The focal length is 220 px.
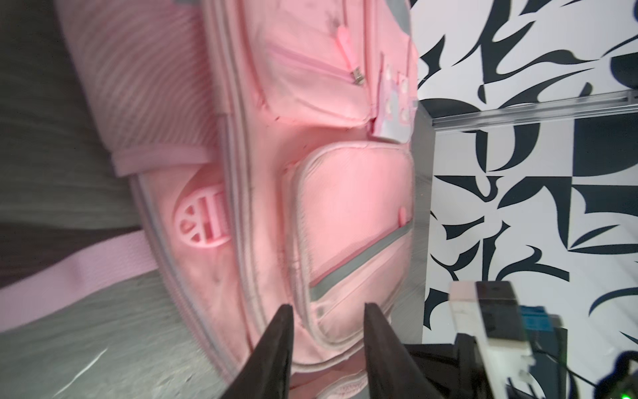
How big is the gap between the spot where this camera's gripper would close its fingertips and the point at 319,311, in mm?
63

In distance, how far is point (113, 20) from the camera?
3.73 inches

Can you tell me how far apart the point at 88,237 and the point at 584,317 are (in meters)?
0.82

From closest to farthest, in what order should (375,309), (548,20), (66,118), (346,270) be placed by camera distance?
1. (375,309)
2. (66,118)
3. (346,270)
4. (548,20)

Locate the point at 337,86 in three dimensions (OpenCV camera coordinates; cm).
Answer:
(0.8, -7.2, 16.3)

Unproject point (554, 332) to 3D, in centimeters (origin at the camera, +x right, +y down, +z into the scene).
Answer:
(16.3, 9.5, 16.0)

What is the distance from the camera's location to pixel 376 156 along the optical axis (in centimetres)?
21.3

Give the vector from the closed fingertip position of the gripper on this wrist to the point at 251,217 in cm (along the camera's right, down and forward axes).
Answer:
(-4.2, -3.7, 3.2)

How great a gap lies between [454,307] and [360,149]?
0.14 m

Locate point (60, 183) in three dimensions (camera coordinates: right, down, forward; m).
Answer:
(-0.130, -0.004, 0.109)

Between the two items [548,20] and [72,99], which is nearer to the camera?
[72,99]

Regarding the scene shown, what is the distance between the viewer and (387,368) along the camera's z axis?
6.2cm

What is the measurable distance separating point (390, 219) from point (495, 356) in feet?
0.41

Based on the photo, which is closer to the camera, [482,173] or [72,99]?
[72,99]

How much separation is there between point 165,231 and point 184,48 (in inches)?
3.47

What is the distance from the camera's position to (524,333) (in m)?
0.15

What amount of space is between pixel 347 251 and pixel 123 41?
169 millimetres

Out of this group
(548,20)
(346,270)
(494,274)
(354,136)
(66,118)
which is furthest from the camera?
(494,274)

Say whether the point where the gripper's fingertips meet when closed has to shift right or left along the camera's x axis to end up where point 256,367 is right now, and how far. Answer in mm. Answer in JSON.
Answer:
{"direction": "left", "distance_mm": 19}

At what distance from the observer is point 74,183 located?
113 mm

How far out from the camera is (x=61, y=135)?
4.30 inches

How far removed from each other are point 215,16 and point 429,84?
53.3 centimetres

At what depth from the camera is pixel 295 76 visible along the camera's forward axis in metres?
0.14

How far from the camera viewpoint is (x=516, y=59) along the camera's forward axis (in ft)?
1.38

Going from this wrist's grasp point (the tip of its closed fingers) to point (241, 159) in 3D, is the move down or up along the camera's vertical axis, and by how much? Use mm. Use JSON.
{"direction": "up", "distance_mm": 67}

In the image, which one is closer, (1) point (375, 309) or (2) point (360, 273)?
(1) point (375, 309)

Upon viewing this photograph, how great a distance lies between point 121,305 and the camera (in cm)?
12.9
